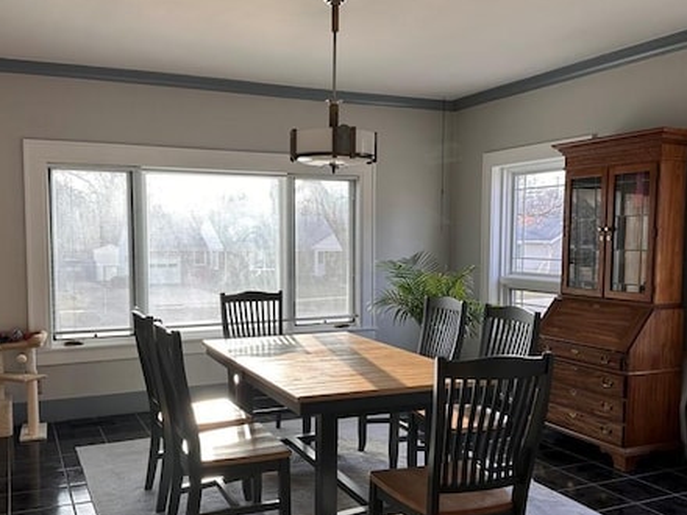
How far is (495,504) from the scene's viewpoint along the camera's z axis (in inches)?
95.9

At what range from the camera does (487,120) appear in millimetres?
5950

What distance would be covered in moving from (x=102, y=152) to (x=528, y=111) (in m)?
3.26

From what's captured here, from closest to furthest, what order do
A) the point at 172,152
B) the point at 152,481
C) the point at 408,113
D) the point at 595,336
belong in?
the point at 152,481 → the point at 595,336 → the point at 172,152 → the point at 408,113

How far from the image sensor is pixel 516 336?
354cm

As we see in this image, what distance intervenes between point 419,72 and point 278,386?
3.08 m

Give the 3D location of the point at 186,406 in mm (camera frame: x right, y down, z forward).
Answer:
(-644, 613, 2800)

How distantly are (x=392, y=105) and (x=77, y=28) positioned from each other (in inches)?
112

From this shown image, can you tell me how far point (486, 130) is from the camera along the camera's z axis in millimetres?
5969

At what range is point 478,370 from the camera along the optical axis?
7.43 feet

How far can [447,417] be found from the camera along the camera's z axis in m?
2.29

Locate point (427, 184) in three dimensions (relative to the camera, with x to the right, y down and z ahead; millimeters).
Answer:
(755, -654, 6337)

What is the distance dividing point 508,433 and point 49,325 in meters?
3.72

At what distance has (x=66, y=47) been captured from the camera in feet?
14.6

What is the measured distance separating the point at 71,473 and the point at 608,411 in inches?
125

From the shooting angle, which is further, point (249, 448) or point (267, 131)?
point (267, 131)

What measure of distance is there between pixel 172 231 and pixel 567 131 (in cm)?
307

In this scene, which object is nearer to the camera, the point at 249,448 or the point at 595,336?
the point at 249,448

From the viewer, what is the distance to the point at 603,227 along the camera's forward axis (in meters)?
4.43

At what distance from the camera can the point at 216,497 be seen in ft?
11.7

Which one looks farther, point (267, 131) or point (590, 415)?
point (267, 131)

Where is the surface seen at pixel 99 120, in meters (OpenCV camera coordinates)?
(-1.79, -1.00, 5.06)

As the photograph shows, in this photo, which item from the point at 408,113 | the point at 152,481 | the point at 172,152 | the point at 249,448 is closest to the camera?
the point at 249,448
